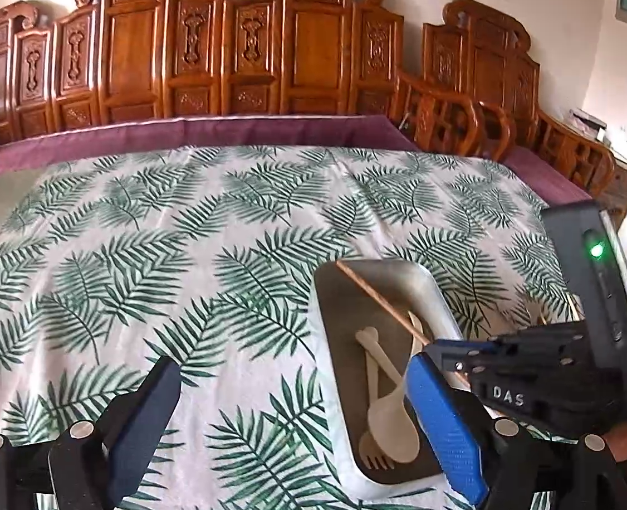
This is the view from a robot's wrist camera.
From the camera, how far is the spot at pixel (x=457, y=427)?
Looks like 3.1 inches.
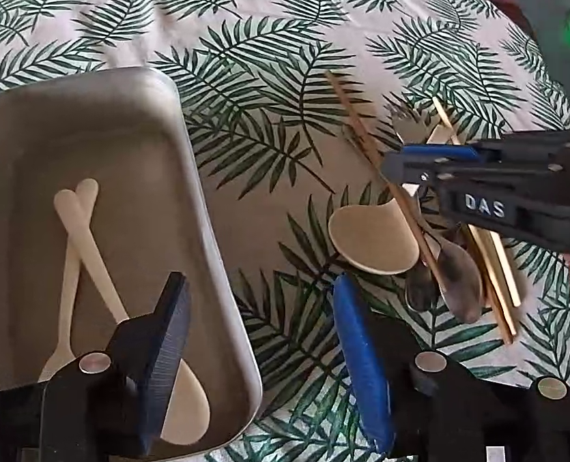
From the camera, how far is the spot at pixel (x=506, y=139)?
Looks like 8.6 inches.
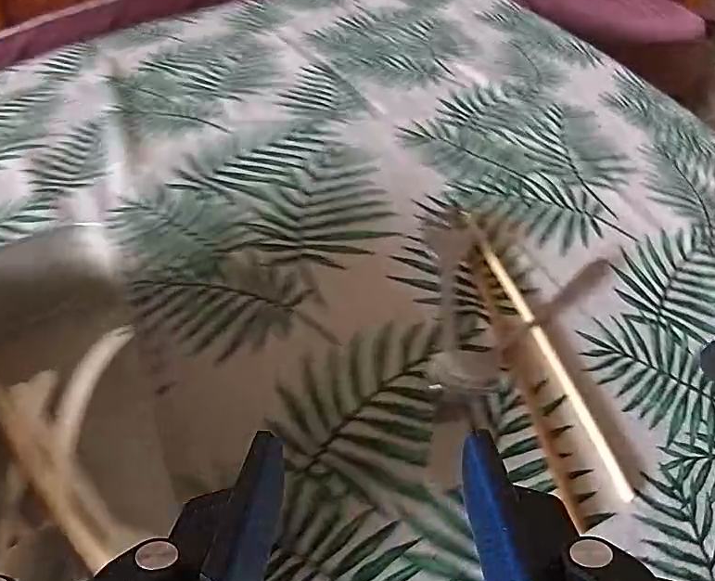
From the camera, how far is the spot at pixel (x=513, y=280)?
Looks like 12.1 inches.
